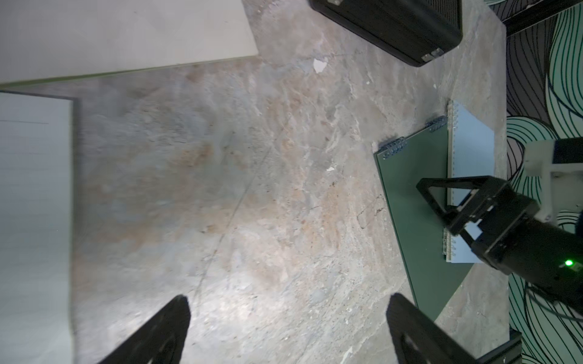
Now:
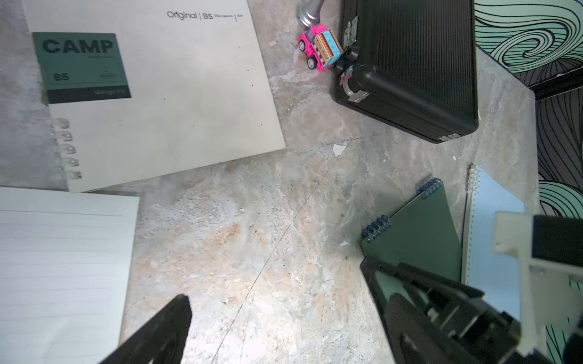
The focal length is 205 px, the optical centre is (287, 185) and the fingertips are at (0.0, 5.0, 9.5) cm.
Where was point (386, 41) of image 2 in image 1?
out of view
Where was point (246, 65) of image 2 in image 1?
out of view
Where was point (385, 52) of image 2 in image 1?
out of view
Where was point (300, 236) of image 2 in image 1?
[283, 160]
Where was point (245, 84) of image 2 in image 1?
out of view
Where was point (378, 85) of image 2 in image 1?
out of view
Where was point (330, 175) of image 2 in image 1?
[312, 94]
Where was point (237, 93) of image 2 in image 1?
out of view
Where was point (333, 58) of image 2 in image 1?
out of view
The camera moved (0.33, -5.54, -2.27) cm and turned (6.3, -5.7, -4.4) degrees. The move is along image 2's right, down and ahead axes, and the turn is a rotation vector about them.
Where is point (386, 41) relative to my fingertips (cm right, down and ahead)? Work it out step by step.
Match in image 1: out of view, so can't triangulate
Estimated depth: about 22.8 cm
Right of the camera: about 11.0 cm
Down from the camera: about -15.1 cm
Offset = (right, down, depth) - fingertips = (11.0, -15.1, 22.8) - (0.0, 5.0, 9.5) = (11.0, -20.1, 13.3) cm
Between the fingers? no
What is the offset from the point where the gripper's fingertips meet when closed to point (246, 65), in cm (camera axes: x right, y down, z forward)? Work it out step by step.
Match in image 1: out of view, so can't triangulate
Estimated depth: about 22.8 cm
Right of the camera: about -4.6 cm
Down from the camera: about -12.6 cm
Offset = (right, down, depth) - fingertips = (-4.6, -12.6, 22.8) - (0.0, 5.0, 9.5) = (-4.6, -17.6, 13.3) cm
Between the fingers? no
